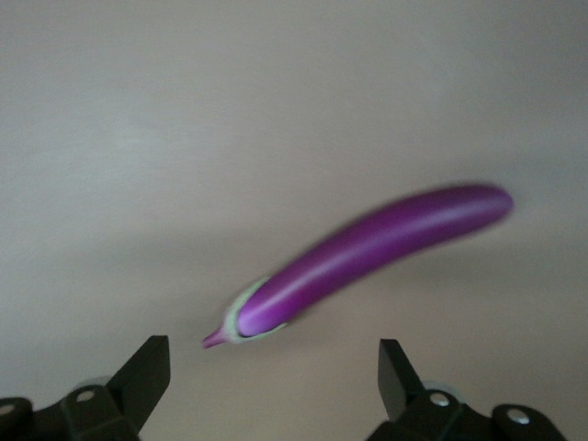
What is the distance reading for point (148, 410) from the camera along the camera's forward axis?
13.0 centimetres

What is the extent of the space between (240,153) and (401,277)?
0.153 m

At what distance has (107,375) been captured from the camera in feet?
1.056

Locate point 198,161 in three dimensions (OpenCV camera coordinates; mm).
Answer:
(-75, -48, 272)

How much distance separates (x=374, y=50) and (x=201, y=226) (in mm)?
180

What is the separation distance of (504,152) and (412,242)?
0.092 metres

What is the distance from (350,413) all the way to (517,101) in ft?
0.885

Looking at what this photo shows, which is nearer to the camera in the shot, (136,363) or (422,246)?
(136,363)

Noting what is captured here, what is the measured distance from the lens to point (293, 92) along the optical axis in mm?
253

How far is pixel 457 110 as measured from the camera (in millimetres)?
241

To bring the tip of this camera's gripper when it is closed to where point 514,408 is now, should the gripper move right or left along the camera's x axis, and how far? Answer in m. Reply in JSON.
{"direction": "right", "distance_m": 0.070}

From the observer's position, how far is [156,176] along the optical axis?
279mm

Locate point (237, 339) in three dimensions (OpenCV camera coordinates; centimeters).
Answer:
(-4.4, 8.5, 26.2)

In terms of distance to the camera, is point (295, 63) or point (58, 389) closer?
point (295, 63)

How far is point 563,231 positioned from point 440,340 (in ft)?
0.387

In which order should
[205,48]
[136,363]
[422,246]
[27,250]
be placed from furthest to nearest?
[27,250] > [205,48] > [422,246] > [136,363]

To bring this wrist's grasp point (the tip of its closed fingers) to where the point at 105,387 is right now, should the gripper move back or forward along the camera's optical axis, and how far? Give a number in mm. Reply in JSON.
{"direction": "back", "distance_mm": 50}

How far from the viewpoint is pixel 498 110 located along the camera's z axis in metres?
0.238

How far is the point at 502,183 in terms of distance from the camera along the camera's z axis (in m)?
0.248

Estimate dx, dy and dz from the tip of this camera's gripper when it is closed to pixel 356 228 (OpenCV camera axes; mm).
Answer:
(51, -60, 79)

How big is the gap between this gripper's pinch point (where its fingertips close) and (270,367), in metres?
0.147

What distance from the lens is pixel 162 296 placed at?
11.76 inches

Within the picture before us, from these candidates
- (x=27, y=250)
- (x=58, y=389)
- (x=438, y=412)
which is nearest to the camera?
(x=438, y=412)

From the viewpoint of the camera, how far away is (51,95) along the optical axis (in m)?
0.277

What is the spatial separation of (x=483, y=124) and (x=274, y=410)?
0.280m

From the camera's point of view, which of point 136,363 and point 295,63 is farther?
point 295,63

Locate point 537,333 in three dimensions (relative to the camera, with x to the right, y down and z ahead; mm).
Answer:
(182, 82, 266)
